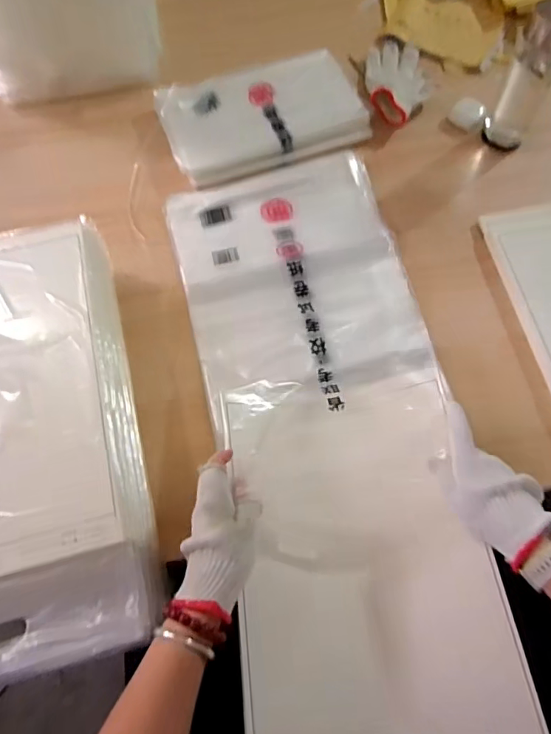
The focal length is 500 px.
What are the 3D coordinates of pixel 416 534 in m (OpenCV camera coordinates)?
(0.147, 0.174, 0.519)

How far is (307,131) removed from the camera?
29.42 inches

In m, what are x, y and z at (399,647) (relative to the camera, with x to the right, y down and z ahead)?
(0.119, 0.269, 0.479)

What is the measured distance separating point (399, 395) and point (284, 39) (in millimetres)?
872

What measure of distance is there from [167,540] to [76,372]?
20.4 cm

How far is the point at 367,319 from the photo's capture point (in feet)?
2.156

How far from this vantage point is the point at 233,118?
770mm

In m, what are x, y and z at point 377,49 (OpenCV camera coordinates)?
(0.171, -0.536, 0.842)

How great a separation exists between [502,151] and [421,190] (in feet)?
0.471

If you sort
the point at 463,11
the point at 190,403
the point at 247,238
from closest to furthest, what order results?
the point at 190,403
the point at 247,238
the point at 463,11

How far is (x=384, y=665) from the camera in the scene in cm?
47.5

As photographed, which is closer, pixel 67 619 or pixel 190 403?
pixel 67 619

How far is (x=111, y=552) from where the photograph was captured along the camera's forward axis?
458mm

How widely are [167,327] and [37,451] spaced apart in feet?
0.786

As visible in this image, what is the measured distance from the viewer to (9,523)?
1.545ft

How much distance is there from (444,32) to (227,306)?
657 millimetres

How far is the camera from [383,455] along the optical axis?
0.558 meters

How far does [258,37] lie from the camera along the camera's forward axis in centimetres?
105.8

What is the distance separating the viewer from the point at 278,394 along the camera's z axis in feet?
1.924

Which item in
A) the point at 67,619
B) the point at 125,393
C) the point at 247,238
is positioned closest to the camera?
the point at 67,619

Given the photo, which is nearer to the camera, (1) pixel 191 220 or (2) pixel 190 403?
(2) pixel 190 403

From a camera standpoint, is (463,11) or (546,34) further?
(463,11)

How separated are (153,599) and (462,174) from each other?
0.731 metres
